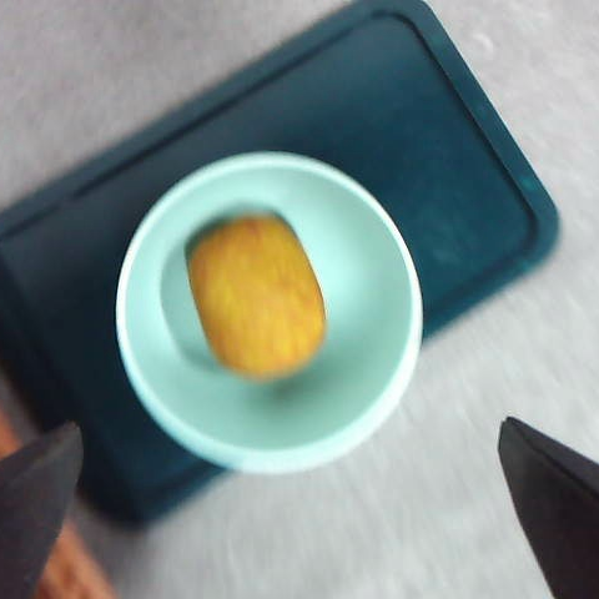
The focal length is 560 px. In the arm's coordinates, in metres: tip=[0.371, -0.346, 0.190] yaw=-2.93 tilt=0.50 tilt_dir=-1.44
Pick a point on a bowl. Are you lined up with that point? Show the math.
Bowl: at (298, 421)
Going straight down, the gripper lands at: (283, 407)
Offset right in the picture: about 0.006 m
Offset up in the picture: about -0.005 m
Picture right, in the arm's axes = (cos(yaw), sin(yaw)) = (cos(-2.93), sin(-2.93)) = (-0.978, -0.210)
Picture up, in the arm's axes = (-sin(yaw), cos(yaw)) = (0.210, -0.978)
Move = offset right * picture right + offset up * picture up = 0.006 * (-0.978, -0.210) + (-0.005) * (0.210, -0.978) = (-0.007, 0.004) m
Goal = tip + move = (0.371, -0.346) + (-0.007, 0.004) = (0.364, -0.342) m
Distance to move = sqrt((-0.007)^2 + 0.004^2) = 0.008 m
Lined up (within 0.02 m)? 0.008 < 0.02, so yes
